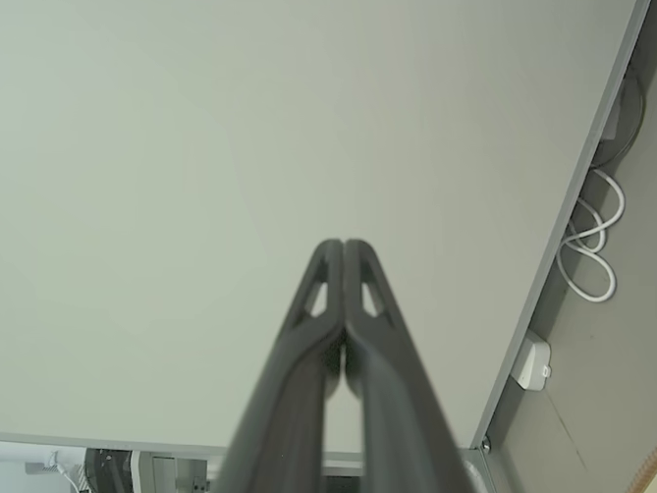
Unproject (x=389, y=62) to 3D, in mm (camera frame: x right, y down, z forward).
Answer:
(78, -239, 611)

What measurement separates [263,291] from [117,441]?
441mm

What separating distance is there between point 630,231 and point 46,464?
1.228 meters

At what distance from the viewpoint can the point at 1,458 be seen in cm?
105.2

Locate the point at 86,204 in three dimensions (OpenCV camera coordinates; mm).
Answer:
(-343, -60, 689)

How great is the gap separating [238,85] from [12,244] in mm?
413

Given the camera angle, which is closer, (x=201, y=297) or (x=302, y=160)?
(x=302, y=160)

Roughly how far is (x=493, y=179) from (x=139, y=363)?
0.651m

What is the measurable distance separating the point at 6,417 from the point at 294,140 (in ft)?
2.401

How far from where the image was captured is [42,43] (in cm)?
58.3

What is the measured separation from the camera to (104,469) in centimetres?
109.1

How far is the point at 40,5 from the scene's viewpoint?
0.562 m

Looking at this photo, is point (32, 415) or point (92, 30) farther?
point (32, 415)

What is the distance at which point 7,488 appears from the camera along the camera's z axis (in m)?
1.098

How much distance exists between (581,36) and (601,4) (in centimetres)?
4.4

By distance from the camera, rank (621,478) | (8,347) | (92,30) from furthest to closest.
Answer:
(8,347)
(621,478)
(92,30)

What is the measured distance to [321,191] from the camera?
2.274ft

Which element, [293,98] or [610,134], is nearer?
[293,98]

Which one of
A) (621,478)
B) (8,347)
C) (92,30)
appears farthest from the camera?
(8,347)

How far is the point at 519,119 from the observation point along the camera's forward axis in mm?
657

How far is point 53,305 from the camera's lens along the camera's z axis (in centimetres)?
76.9

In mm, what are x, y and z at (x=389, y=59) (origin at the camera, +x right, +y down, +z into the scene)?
(78, -242, 610)

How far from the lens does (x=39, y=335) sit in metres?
0.794
